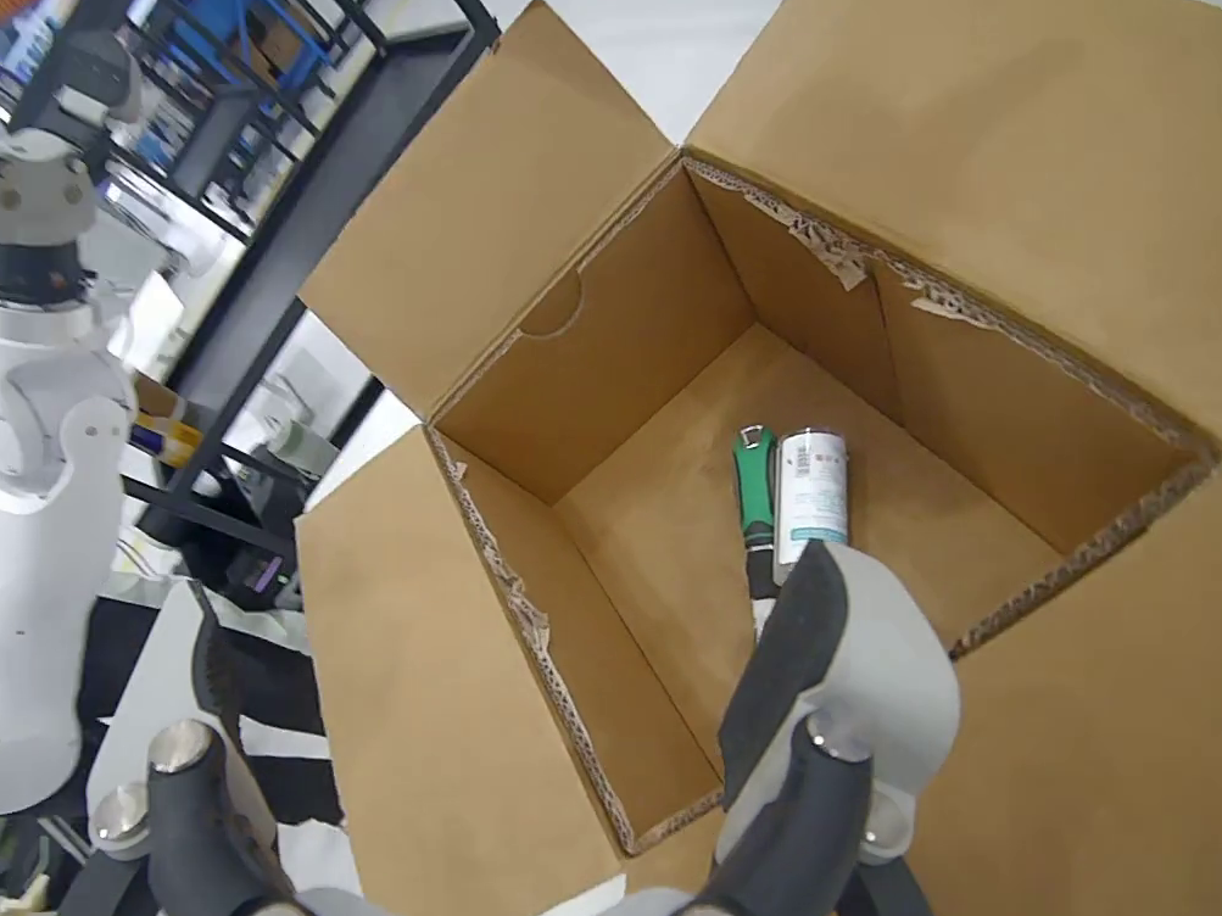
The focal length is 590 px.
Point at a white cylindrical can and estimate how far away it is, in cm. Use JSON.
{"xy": [812, 457], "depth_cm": 36.1}
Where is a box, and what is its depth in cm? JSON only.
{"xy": [991, 216], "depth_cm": 21.1}
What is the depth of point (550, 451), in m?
0.471
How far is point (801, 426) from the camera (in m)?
0.408
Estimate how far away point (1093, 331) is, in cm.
18.2
